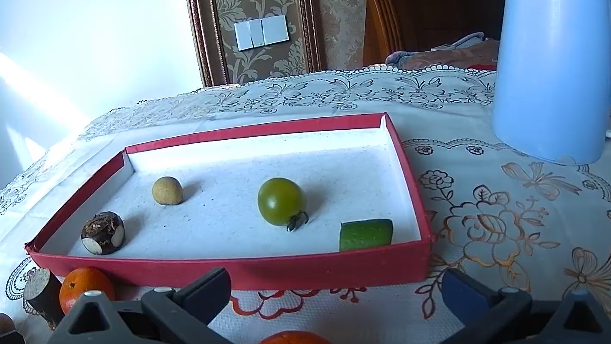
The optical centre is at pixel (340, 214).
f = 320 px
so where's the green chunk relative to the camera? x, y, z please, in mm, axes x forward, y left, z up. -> (173, -17, -23)
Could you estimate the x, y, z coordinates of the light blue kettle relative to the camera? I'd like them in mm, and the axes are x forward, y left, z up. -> (231, -217, 133)
